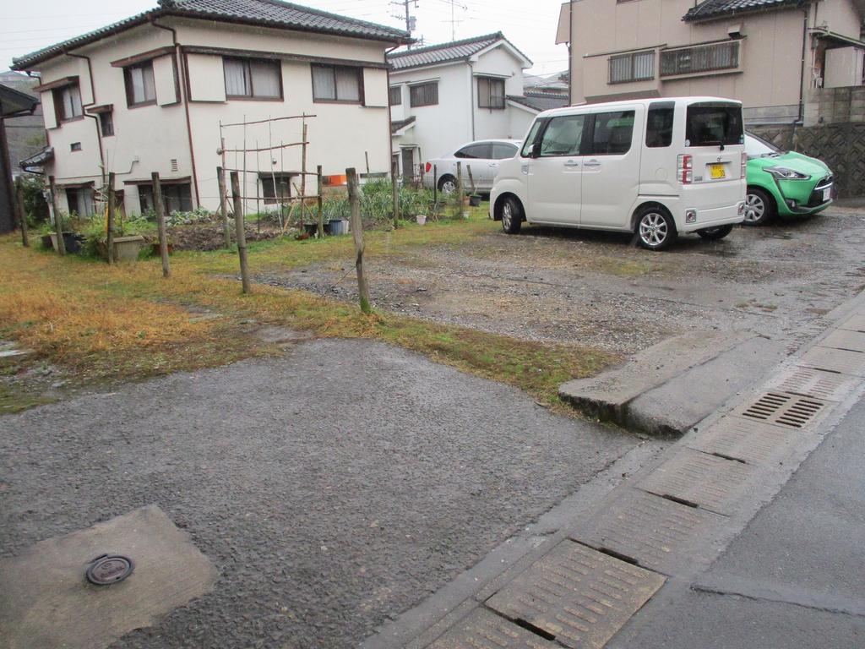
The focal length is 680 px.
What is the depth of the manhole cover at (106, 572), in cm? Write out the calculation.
Edge pixels: (84, 575), (133, 562)
Real span ≈ 19.4 cm
Span in the image = √((133 − 84)² + (575 − 562)²) = 51 px
Distance from the camera = focal length × real span ÷ span in the image = 680 × 19.4 ÷ 51 = 258.7 cm
